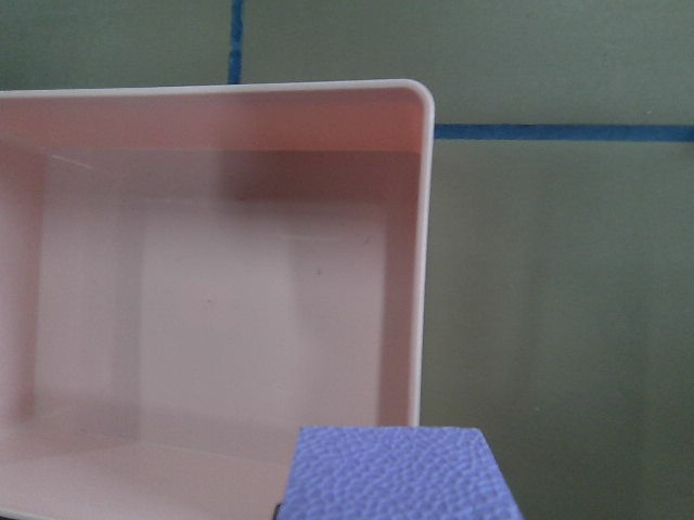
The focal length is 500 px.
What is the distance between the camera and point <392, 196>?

33.6 cm

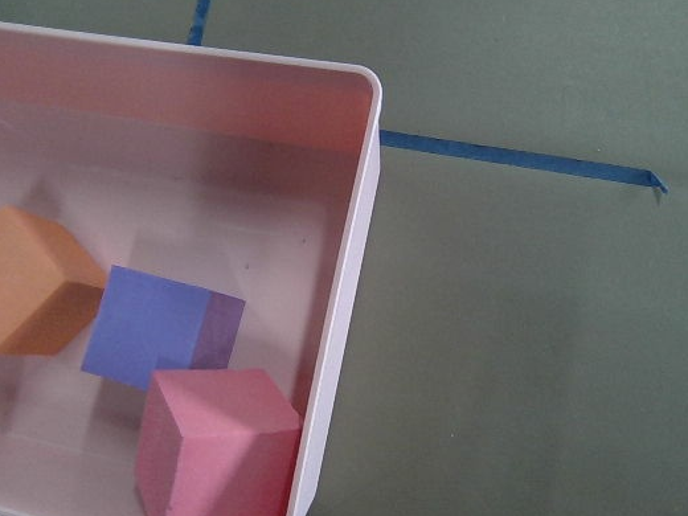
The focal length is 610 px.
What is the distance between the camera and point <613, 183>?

37.1 cm

